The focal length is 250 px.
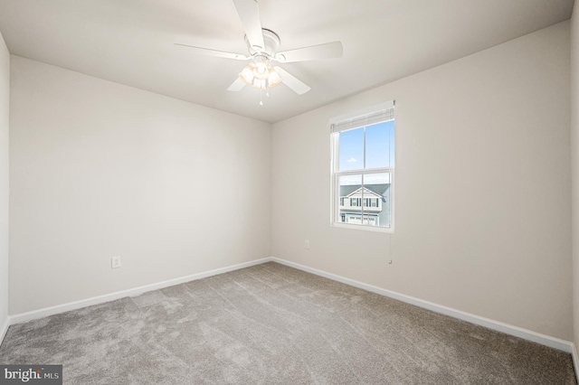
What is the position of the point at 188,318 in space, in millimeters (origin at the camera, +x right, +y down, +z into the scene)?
(-948, 1186, 2322)

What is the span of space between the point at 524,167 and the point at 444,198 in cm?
62

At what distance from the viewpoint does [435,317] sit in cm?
232

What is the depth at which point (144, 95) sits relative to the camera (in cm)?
300

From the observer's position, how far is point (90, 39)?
2.04 meters

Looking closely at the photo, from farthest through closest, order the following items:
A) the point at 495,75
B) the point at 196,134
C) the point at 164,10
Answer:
the point at 196,134 → the point at 495,75 → the point at 164,10

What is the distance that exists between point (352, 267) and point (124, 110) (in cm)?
333

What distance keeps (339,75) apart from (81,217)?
3.09 m

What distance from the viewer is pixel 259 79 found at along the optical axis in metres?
2.08

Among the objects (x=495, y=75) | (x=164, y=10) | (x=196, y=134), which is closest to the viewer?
(x=164, y=10)

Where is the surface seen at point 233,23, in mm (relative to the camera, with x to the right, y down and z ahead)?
(-408, -1245, 1813)

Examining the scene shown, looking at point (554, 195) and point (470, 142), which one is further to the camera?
point (470, 142)

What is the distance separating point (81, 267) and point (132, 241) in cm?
50

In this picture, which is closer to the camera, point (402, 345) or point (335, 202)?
point (402, 345)

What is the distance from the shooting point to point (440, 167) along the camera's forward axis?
2.44 m

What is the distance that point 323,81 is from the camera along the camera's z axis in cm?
275

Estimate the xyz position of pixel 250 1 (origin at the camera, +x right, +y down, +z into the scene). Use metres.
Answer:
(-0.21, -1.02, 1.32)

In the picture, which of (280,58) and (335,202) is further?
(335,202)

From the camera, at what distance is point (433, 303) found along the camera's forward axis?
2.46 m

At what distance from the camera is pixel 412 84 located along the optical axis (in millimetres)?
2629

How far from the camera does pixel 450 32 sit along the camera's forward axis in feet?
6.37

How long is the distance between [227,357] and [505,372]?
6.08 ft

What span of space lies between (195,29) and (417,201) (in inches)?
101
